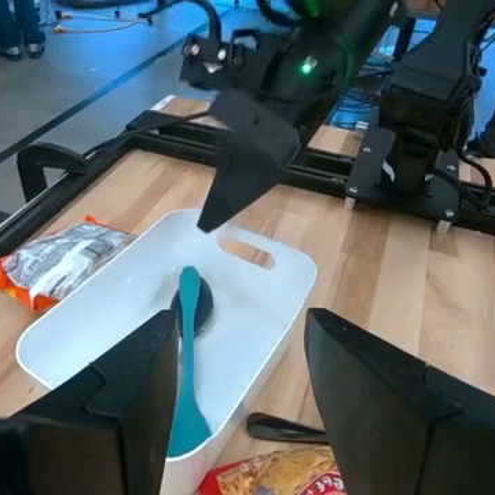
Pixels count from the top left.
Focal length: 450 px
Identify whether the teal spoon @ column 191, row 431 is left or right of the gripper in the image.
Answer: Left
How far is it, along the gripper's heading, from the fingertips to the teal spoon @ column 191, row 431 (cm)?
Answer: 15.5 cm
